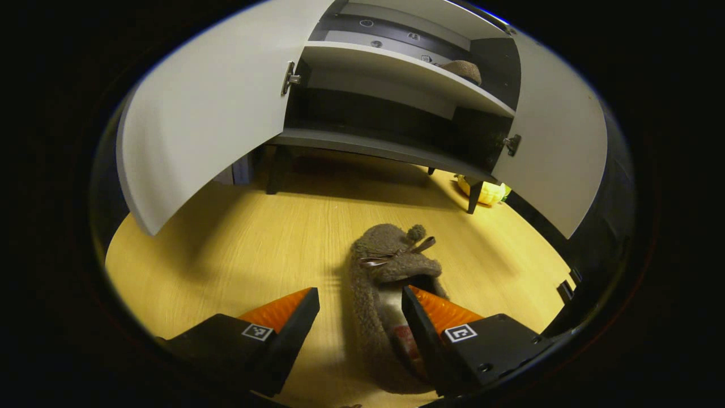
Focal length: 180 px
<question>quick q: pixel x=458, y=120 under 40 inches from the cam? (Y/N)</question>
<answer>Y</answer>
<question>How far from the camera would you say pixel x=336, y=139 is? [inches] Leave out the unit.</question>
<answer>10.4</answer>
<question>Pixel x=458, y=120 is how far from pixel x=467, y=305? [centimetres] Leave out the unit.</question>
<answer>56.4</answer>
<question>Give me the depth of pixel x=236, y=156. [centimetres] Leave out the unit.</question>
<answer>12.3</answer>
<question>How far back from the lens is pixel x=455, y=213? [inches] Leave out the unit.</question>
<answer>15.4</answer>
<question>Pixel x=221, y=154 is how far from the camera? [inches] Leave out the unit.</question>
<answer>3.9</answer>
